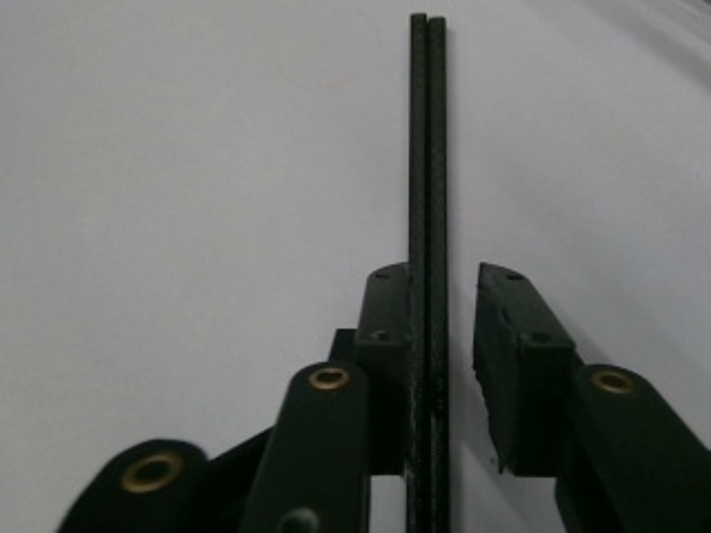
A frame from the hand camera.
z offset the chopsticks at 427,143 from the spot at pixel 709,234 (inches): 1.1
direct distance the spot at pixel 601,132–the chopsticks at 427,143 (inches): 2.1
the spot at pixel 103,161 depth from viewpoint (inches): 6.9
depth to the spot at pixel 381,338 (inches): 3.0
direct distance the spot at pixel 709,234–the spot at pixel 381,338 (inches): 4.0
